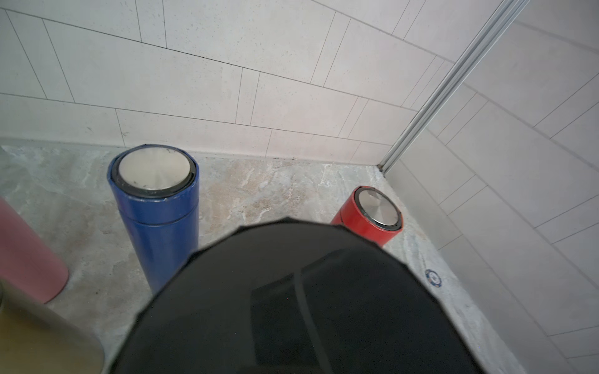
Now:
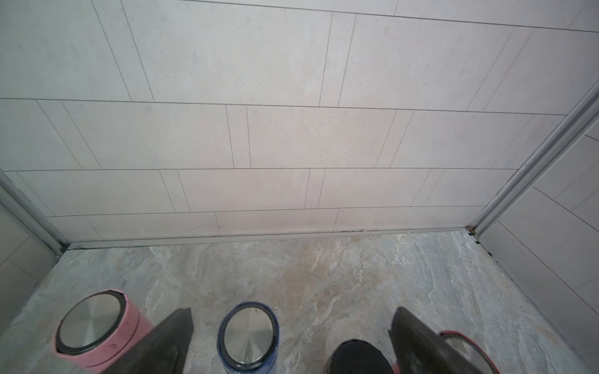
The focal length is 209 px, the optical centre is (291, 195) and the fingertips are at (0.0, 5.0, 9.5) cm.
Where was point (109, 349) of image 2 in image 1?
out of view
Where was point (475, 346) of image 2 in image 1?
[385, 198]
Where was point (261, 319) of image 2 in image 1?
[174, 159]
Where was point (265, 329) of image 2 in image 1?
[181, 167]
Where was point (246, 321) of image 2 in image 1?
[155, 158]
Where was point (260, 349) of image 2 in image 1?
[170, 181]
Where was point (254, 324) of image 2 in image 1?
[164, 162]
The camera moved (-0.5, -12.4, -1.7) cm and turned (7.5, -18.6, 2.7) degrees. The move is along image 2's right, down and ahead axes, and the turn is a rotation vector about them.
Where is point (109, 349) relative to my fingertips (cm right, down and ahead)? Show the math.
Same point in image 1: out of view, so can't triangulate
Estimated depth ≈ 21.7 cm
Right of the camera ≈ -18.9 cm
Down from the camera ≈ 15.0 cm
Offset = (right, down, depth) − fingertips = (-18.9, 15.0, 21.7) − (0.0, 5.0, 9.5) = (-18.9, 10.0, 12.2) cm
Is that point where the fingertips would close? no
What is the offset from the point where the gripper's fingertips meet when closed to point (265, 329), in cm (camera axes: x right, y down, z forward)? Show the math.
Same point in image 1: (181, 167)
Lens distortion: small, but non-square pixels can throw off triangulation
Estimated depth ≈ 21.3 cm
Right of the camera ≈ -2.6 cm
Down from the camera ≈ 12.7 cm
Offset = (right, down, depth) − fingertips = (-2.6, 12.7, 21.3) − (0.0, 5.0, 9.5) = (-2.6, 7.7, 11.8) cm
Is that point where the fingertips would close? no
